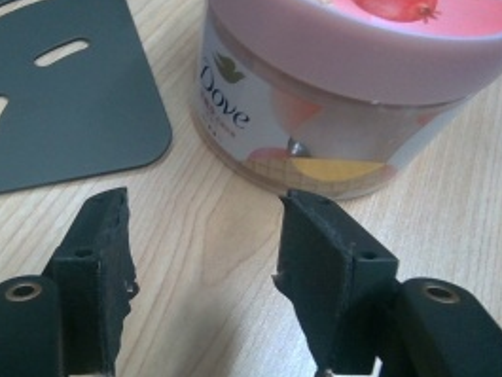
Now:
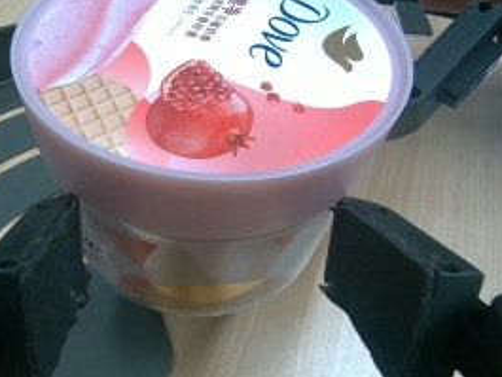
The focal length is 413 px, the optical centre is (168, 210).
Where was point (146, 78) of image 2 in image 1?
out of view
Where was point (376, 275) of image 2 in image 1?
on the gripper
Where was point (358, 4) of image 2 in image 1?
out of view
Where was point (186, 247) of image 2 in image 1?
moved
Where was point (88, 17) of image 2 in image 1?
out of view
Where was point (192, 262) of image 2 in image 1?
moved
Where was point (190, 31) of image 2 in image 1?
out of view
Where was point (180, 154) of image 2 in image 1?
moved
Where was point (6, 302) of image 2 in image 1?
on the gripper
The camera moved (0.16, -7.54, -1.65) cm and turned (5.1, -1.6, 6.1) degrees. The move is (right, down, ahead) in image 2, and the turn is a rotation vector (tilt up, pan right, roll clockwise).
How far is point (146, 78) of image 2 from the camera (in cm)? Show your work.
In image 1: out of view, so can't triangulate
Depth ≈ 8.5 cm
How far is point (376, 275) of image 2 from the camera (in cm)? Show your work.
In image 1: it moves with the camera, so can't triangulate
Depth ≈ 7.5 cm
